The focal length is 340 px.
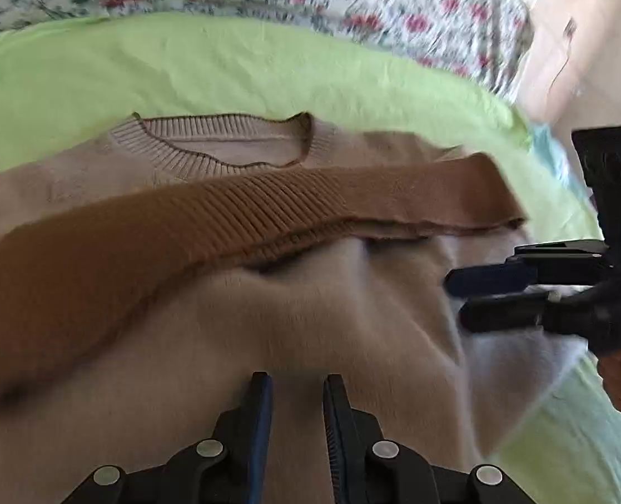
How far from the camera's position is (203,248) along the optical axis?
12.7cm

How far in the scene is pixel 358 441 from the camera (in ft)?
0.258

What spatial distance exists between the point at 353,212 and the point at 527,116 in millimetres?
1574

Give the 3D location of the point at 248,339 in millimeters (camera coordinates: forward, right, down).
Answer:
(121, -23, 32)

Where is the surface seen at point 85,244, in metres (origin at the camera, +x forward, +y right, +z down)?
(0.109, -0.084, -0.005)

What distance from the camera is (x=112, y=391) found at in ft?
0.322

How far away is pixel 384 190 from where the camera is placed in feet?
0.619

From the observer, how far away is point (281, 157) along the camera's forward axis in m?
0.259

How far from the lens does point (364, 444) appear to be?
77 mm

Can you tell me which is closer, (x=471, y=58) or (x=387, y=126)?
(x=387, y=126)

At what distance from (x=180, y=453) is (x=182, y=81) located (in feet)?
0.911

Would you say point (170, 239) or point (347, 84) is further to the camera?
point (347, 84)

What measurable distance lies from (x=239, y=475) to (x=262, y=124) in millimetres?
268

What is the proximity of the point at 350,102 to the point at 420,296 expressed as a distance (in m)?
0.269

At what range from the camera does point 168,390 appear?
4.09 inches

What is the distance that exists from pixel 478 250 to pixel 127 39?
1.084ft

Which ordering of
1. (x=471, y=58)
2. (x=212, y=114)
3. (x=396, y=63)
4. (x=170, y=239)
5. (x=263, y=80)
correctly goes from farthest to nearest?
(x=471, y=58) → (x=396, y=63) → (x=263, y=80) → (x=212, y=114) → (x=170, y=239)

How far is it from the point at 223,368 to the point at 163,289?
3.7cm

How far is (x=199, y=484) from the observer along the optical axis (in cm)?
5.7

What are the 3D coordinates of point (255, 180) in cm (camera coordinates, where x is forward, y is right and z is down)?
(15.1, -2.4, -3.2)

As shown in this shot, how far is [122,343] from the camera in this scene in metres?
0.109

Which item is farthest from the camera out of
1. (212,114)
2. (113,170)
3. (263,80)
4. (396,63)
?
(396,63)

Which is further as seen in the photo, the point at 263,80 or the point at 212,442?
the point at 263,80
